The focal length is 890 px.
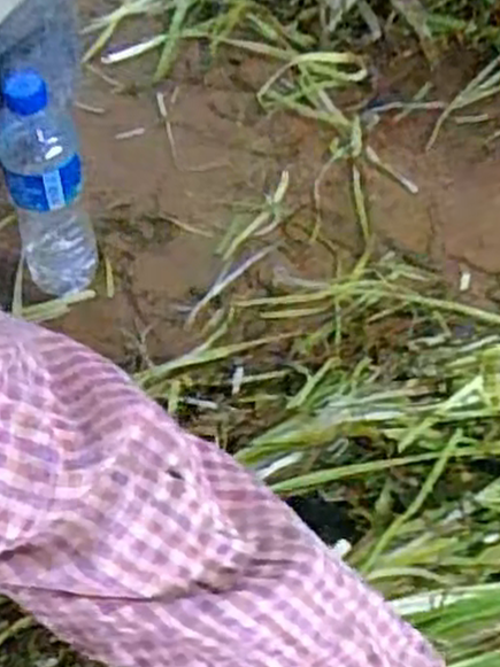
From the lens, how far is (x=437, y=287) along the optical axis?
80.6 centimetres

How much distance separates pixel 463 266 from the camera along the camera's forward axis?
82.4 centimetres

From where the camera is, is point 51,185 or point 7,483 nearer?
point 7,483

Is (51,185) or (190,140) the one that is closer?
(51,185)

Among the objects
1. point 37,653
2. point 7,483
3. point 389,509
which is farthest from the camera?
point 389,509

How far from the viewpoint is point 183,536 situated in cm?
30.5

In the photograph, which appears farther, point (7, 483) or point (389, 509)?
point (389, 509)

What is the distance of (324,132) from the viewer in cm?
92.0

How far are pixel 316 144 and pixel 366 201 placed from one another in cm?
8.3

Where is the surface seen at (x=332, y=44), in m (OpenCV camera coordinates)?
(0.085, -0.311, 1.014)

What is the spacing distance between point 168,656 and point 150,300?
0.498 m

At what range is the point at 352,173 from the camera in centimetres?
89.2

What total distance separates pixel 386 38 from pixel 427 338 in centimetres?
42.2

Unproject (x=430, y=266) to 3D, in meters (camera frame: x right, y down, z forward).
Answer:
(0.156, -0.056, 0.821)

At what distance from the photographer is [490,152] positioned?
3.032 feet

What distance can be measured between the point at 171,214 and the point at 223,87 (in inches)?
7.68

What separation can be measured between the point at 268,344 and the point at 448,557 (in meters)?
0.273

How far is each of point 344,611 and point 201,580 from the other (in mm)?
59

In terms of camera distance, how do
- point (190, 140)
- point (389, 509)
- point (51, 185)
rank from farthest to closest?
1. point (190, 140)
2. point (51, 185)
3. point (389, 509)

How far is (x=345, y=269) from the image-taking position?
81.3 centimetres

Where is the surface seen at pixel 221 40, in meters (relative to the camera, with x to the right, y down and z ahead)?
(-0.035, -0.319, 1.012)

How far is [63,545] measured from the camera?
0.294m

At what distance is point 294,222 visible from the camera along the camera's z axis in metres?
0.854
